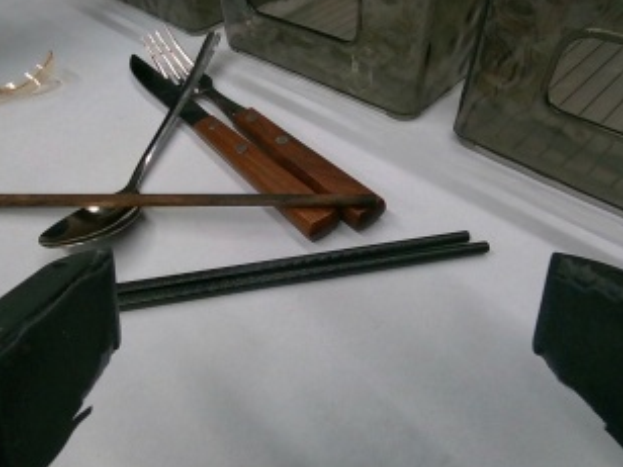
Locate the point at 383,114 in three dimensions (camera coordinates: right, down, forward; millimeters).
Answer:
(37, -63, 234)

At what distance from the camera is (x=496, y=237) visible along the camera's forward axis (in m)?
0.176

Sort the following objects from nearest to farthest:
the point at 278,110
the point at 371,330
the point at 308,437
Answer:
the point at 308,437
the point at 371,330
the point at 278,110

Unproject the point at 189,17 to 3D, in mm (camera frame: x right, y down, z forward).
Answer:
(-87, -154, 305)

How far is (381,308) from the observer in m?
0.157

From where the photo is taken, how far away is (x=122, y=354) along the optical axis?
5.85 inches

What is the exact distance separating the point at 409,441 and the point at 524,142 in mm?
132

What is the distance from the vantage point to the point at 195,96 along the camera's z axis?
25.4 cm

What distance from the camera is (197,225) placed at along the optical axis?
0.188 metres

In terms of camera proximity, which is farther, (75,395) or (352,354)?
(352,354)

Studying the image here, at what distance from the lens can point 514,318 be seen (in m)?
0.152

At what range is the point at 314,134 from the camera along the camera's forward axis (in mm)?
227

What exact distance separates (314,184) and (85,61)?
0.221 m

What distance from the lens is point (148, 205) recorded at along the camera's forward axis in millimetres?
188

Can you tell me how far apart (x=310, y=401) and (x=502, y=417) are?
56mm

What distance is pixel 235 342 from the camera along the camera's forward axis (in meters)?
0.150

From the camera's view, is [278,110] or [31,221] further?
[278,110]

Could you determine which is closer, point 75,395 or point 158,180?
point 75,395

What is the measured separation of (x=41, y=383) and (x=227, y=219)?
0.133m

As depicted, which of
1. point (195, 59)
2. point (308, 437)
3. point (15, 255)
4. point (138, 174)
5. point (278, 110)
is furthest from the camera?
point (195, 59)

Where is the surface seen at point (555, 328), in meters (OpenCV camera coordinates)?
(0.044, 0.017, 0.082)

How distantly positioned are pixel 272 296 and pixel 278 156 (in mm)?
71

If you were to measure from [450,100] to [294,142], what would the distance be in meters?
0.093
